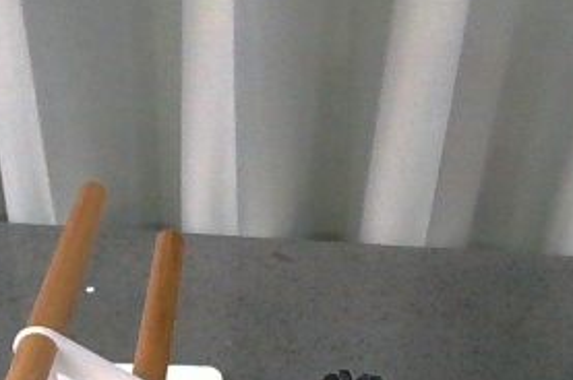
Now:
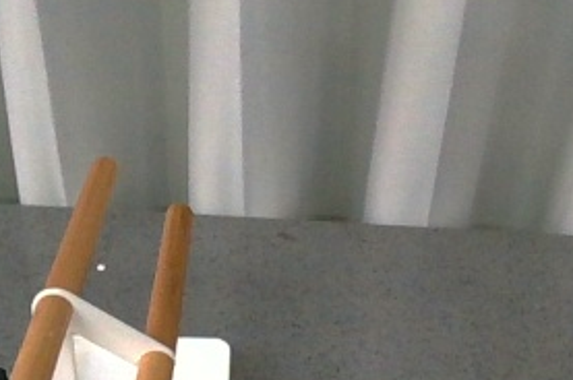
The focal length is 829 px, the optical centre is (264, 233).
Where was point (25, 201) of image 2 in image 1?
[13, 219]
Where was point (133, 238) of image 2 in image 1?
[123, 257]
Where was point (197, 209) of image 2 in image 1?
[189, 227]
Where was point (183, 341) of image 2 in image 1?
[173, 370]
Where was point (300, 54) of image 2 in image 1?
[296, 70]
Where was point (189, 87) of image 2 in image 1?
[181, 103]
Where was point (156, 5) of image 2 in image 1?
[148, 18]
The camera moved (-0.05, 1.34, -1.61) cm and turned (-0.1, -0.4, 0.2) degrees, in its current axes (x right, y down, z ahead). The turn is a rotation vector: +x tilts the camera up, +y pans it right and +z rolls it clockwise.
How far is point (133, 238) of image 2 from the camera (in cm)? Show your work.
Same point in image 1: (123, 257)
Lens distortion: small
Without the rotation = (123, 257) rotated by (0.1, 0.4, -0.2) degrees = (129, 256)
Shift in y = 256 - 238 = 18 px
Pixels from centre = 256 - 233 = 23 px
Depth = (focal length · move down - pixels from centre · move ahead) / shift = (829 · 1.34 - 23 · (-1.61)) / 18 = (1110.86 - (-37.03)) / 18 = 1147.89 / 18 = 63.8 cm
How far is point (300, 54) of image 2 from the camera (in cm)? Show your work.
Same point in image 1: (296, 70)
Lens distortion: small
Without the rotation = (296, 70) rotated by (0.1, 0.4, -0.2) degrees = (301, 68)
Shift in y = 68 - 54 = 14 px
Pixels from centre = 68 - 233 = -165 px
Depth = (focal length · move down - pixels from centre · move ahead) / shift = (829 · 1.34 - (-165) · (-1.61)) / 14 = (1110.86 - 265.65) / 14 = 845.21 / 14 = 60.4 cm
